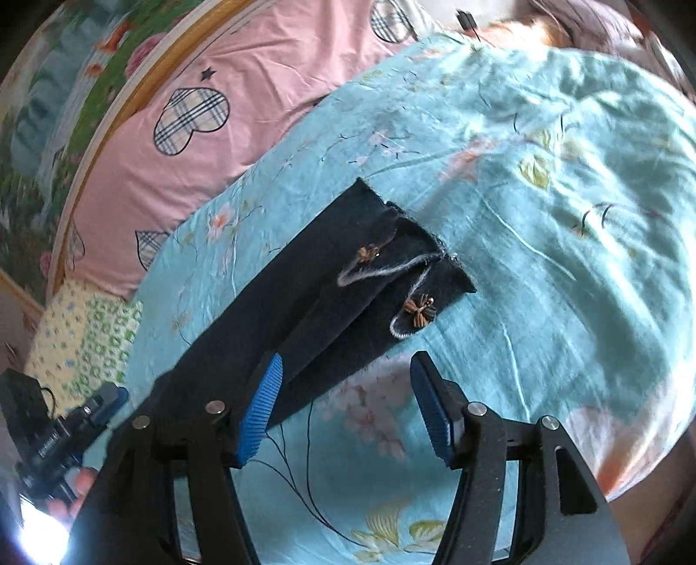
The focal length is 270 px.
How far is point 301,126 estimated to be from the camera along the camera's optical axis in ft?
1.64

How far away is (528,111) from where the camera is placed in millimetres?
156

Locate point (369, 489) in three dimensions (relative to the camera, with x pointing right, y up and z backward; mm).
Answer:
(11, -97, -101)

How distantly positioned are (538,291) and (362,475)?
121mm

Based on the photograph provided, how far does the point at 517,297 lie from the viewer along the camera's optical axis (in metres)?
0.11

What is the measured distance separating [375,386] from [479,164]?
0.15 meters

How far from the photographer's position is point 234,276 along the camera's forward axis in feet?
1.15

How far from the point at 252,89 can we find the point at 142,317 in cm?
69.8

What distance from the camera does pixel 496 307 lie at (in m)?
0.11

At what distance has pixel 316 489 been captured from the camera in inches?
4.57

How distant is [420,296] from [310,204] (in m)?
0.22

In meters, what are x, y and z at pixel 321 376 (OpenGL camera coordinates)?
(-0.014, -0.052, -0.149)

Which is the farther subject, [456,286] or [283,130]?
[283,130]

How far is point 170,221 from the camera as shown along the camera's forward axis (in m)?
0.60

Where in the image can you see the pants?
[305,304]

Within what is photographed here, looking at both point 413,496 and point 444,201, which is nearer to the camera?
point 413,496

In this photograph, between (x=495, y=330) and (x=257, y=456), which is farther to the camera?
(x=257, y=456)

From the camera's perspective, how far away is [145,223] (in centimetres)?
58.0
